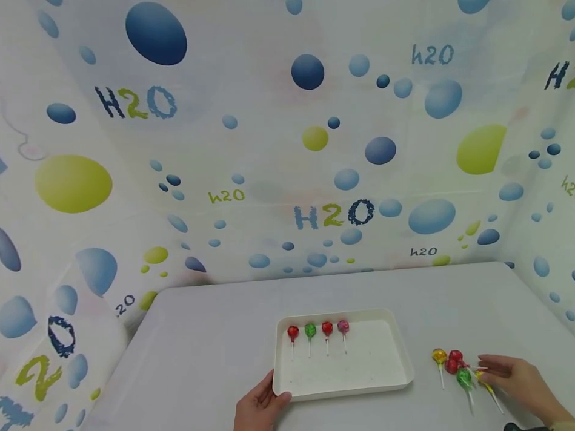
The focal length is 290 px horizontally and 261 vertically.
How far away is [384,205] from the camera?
69.4 centimetres

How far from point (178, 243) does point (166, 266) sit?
0.08m

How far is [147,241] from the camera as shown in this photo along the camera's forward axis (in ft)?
2.56

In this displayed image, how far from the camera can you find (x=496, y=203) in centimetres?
72.4

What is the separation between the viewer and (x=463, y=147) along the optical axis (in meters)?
0.58

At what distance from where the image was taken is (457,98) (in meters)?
0.53

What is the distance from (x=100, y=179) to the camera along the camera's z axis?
0.65 metres

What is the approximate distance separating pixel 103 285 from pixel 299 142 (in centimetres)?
55.0

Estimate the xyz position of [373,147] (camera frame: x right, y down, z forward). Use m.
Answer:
(0.182, -0.161, 0.596)

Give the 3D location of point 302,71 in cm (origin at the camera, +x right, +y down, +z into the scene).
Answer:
(2.8, -27.9, 50.6)

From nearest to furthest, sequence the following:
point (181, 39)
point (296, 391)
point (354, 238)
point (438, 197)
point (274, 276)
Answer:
point (181, 39)
point (296, 391)
point (438, 197)
point (354, 238)
point (274, 276)

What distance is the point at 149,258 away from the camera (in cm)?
80.8

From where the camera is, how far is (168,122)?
567 millimetres

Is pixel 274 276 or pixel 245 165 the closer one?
pixel 245 165

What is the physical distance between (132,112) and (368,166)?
18.20 inches

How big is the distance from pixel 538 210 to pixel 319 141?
24.02 inches

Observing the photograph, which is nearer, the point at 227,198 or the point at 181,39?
the point at 181,39

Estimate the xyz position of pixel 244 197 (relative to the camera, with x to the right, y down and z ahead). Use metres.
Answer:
(-0.096, -0.047, 0.689)

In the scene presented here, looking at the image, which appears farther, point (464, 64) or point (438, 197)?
point (438, 197)

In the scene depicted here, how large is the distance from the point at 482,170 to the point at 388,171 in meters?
0.21

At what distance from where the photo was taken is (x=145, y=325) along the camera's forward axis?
0.76 meters

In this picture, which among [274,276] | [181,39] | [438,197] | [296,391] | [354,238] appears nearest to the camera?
[181,39]

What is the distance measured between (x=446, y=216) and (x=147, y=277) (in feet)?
2.63
